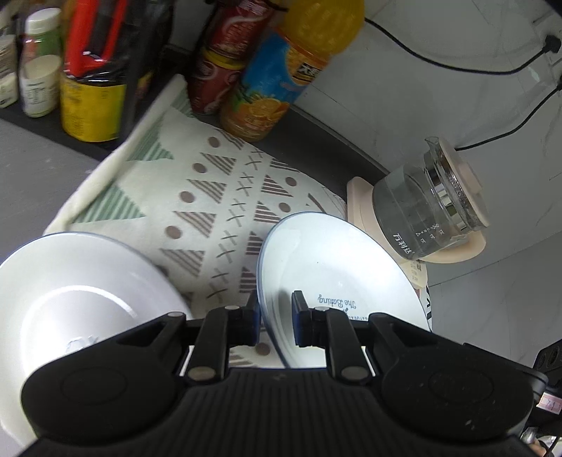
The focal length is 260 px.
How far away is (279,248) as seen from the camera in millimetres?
180

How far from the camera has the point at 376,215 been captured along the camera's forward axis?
1.185 feet

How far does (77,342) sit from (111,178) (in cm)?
15.1

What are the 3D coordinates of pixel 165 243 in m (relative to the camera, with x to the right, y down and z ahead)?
(-0.109, 0.009, 0.236)

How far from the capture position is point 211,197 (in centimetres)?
28.3

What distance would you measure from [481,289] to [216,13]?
3.665ft

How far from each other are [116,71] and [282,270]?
8.25 inches

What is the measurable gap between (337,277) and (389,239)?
0.184 metres

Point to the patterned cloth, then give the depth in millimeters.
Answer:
(210,196), 283 millimeters

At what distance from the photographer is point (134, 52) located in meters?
0.126

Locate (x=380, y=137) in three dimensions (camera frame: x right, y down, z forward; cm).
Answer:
(17.8, -16.9, 40.9)

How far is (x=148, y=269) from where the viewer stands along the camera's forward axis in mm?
181

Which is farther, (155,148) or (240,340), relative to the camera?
(155,148)

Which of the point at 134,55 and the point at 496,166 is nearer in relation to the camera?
the point at 134,55

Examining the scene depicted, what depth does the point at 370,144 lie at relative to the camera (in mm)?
427

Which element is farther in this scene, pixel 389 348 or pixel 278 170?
pixel 278 170

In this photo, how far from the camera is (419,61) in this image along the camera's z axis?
0.271 m

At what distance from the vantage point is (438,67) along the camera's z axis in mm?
267
